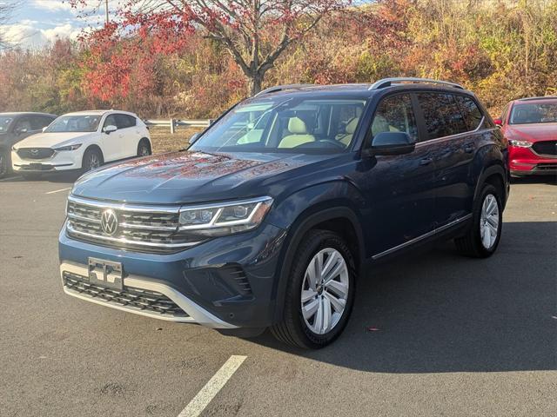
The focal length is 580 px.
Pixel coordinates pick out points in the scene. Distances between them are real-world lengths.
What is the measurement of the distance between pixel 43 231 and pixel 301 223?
5.37m

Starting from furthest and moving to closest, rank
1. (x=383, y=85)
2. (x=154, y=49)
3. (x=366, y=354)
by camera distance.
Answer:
(x=154, y=49), (x=383, y=85), (x=366, y=354)

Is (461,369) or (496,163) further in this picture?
(496,163)

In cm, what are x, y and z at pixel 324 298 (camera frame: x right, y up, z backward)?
(31, -62, -395)

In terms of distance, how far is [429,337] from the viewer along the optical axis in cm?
407

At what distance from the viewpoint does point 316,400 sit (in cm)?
324

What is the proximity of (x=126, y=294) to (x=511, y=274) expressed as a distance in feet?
12.2

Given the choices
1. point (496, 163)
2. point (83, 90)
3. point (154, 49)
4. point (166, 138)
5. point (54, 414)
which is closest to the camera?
point (54, 414)

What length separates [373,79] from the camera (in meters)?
25.8

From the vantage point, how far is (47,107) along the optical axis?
117 ft

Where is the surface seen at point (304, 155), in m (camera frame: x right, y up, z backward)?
(0.19, 0.39, -4.25)

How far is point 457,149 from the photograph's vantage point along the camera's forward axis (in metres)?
5.50

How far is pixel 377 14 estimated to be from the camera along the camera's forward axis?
14.6 m

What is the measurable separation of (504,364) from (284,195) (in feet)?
5.76

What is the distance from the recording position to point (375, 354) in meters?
3.82

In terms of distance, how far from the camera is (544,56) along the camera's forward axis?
23.2 metres

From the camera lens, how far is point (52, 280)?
18.3 ft

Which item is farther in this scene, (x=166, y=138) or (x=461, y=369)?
(x=166, y=138)

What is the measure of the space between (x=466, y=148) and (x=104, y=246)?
3622mm

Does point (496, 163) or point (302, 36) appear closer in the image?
point (496, 163)

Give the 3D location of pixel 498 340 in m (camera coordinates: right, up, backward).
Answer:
(1.52, -0.92, -3.99)

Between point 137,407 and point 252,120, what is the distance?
2.77m

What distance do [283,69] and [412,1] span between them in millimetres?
6357
